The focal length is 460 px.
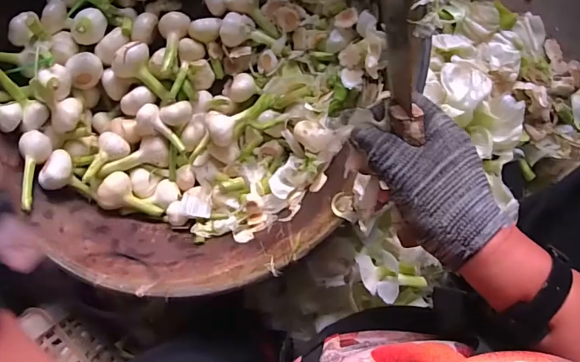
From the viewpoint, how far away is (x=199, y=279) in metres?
0.52

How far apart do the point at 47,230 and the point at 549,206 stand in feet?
1.99

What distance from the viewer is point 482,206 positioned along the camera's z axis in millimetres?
275

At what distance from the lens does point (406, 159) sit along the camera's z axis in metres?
0.29

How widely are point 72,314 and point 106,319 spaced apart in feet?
0.21

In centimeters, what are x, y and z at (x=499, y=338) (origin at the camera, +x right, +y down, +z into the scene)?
(14.4, 10.9, 27.6)

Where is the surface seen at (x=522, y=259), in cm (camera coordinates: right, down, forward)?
(15.2, 5.1, 26.7)

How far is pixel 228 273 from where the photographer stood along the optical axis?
1.716 feet

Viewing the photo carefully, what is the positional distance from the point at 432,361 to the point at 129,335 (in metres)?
0.60

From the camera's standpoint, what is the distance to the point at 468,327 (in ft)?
1.00

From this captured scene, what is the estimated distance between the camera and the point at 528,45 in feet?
2.05

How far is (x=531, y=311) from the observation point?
267 mm

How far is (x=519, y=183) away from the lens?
2.056 feet

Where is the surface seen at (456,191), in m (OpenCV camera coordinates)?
(0.105, 0.006, 0.275)

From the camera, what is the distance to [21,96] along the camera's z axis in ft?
1.88
